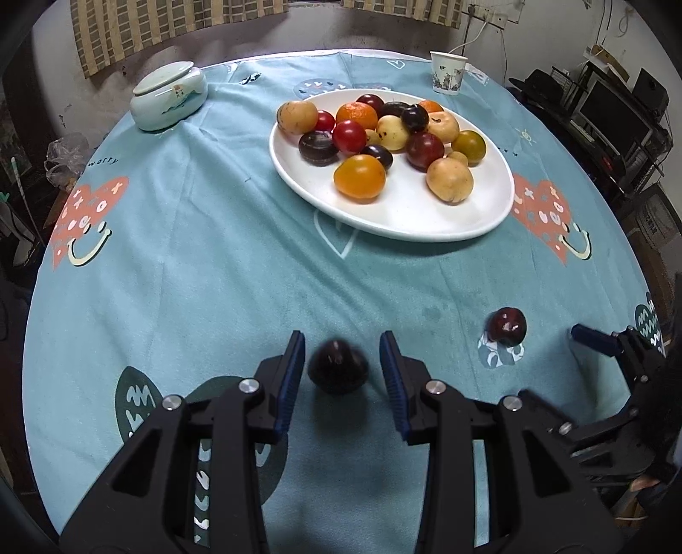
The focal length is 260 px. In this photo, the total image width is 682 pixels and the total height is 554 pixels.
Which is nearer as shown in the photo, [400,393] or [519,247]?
[400,393]

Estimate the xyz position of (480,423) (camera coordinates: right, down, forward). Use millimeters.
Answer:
(44, 48, 63)

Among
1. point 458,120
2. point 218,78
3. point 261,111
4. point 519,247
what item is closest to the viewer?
point 519,247

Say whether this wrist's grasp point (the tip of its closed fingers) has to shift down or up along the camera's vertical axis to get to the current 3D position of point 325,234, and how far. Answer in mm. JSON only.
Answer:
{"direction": "up", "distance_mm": 64}

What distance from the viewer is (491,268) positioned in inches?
8.02

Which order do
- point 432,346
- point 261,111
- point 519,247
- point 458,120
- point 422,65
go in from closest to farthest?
point 432,346 → point 519,247 → point 458,120 → point 261,111 → point 422,65

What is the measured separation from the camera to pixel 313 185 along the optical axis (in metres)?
0.223

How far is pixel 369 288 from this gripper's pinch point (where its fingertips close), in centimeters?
6.6

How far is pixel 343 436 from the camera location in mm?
139

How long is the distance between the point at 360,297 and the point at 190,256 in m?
0.142

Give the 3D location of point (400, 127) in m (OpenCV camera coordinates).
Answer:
(0.061, -0.147, 0.236)

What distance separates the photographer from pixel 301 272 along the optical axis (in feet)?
0.630

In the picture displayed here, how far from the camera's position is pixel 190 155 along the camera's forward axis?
0.251 m

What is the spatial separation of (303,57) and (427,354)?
594mm

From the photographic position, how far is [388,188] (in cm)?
23.2

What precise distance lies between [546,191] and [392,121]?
23.7 centimetres

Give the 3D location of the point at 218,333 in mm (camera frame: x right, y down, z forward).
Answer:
(-85, 44, 164)

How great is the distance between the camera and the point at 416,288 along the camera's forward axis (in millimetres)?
192

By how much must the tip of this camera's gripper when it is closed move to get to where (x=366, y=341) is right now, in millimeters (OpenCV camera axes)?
(18, 13, 40)

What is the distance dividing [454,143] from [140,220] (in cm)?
34.3

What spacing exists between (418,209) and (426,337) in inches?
4.44

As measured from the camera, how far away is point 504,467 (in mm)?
45

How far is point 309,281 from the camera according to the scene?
7.44 inches

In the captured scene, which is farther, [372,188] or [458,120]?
[458,120]

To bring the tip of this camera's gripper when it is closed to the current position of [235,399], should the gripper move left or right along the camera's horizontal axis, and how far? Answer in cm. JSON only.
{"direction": "left", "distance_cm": 3.3}

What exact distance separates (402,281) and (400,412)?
0.126 meters

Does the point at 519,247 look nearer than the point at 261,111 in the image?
Yes
